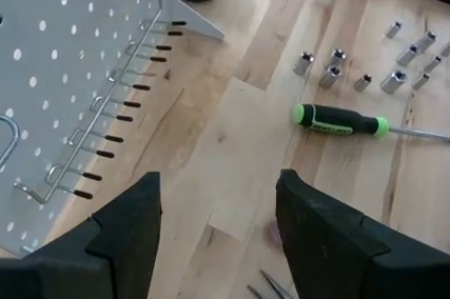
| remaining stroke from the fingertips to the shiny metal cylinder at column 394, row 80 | 32.9 cm |
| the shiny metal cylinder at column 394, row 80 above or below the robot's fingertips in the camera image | above |
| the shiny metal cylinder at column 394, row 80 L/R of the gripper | right |
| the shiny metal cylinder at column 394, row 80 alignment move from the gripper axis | 24.8 cm right, then 3.1 cm down |
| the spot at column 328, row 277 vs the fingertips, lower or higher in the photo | lower |
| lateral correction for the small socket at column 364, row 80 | right |
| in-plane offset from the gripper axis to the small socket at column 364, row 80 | 20.9 cm right, then 3.2 cm down |
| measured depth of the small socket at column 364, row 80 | 42.9 cm |
